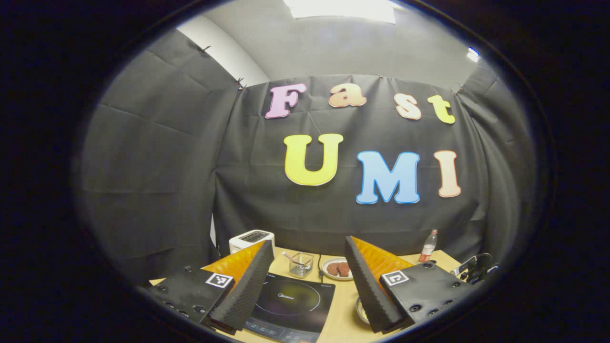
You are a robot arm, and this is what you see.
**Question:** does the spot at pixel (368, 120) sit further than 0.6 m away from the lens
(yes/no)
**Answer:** Yes.

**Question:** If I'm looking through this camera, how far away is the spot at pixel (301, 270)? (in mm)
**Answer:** 541 mm.

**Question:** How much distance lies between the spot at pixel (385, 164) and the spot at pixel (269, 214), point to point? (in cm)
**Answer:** 77.5 cm.

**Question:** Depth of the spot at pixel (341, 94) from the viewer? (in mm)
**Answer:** 916 mm.

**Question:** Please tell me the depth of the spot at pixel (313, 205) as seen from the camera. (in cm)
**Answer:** 85.0 cm.

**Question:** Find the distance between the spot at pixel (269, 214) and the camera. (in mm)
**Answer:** 907 mm.

